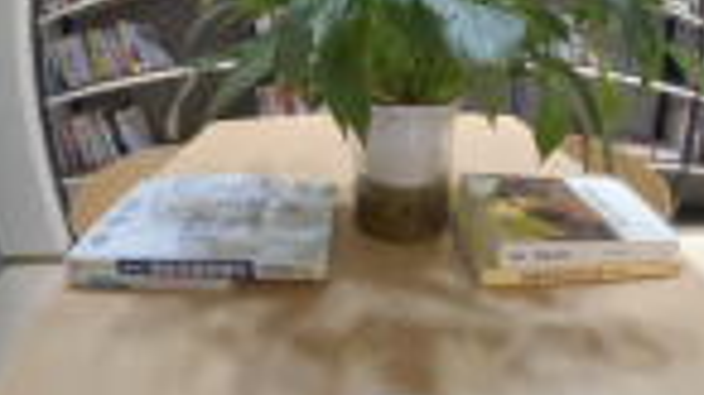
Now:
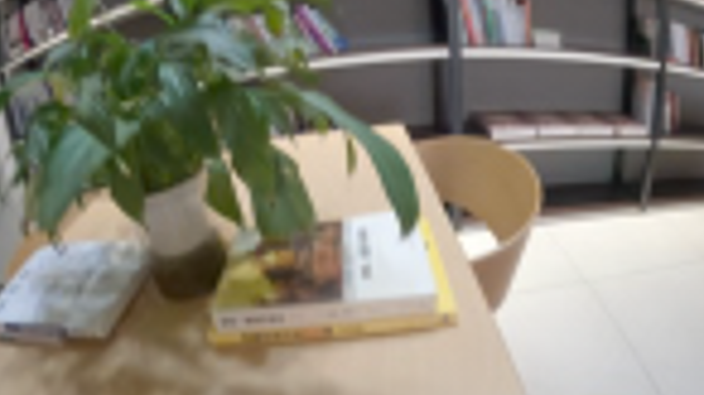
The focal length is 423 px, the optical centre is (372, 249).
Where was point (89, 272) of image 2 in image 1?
[257, 203]
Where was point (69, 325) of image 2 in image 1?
[259, 260]
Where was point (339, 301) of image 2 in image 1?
[615, 240]
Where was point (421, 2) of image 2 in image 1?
hidden
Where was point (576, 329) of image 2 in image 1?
hidden
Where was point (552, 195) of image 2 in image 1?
hidden
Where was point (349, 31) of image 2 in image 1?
hidden
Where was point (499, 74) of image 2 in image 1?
hidden
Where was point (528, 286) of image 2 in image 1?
hidden
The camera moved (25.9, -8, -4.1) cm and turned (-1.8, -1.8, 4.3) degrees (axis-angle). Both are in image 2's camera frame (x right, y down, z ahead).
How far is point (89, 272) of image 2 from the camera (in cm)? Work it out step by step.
Same point in image 1: (257, 203)
Lens distortion: too large to triangulate
Depth ≈ 45.4 cm
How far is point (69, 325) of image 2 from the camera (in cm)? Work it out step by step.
Same point in image 1: (259, 260)
Lens distortion: too large to triangulate
Depth ≈ 37.2 cm
